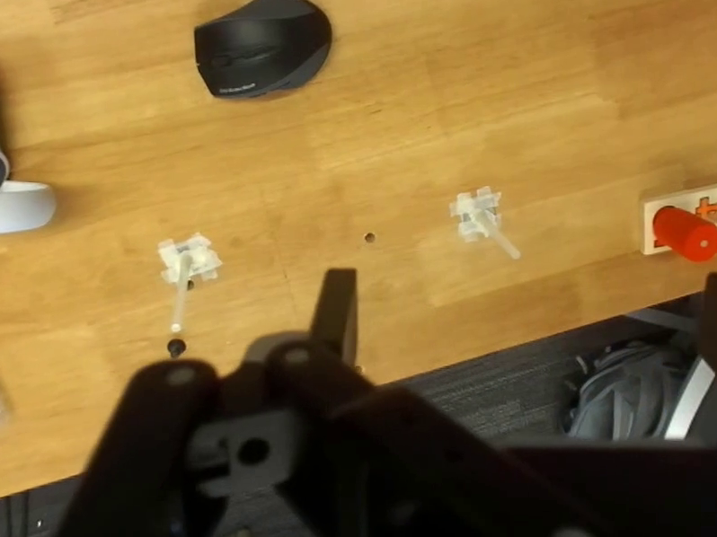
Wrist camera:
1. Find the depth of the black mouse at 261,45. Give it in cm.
47.5 cm
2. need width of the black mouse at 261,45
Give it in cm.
6.4 cm
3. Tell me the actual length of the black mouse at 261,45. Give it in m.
0.103 m
